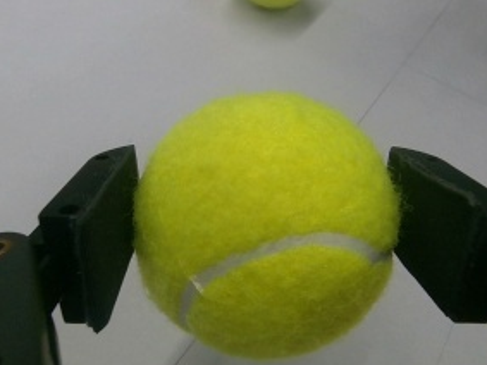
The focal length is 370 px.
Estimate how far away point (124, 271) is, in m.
0.10
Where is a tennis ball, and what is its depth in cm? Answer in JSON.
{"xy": [265, 212], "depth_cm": 7.8}
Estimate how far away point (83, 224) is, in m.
0.07
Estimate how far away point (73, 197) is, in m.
0.08
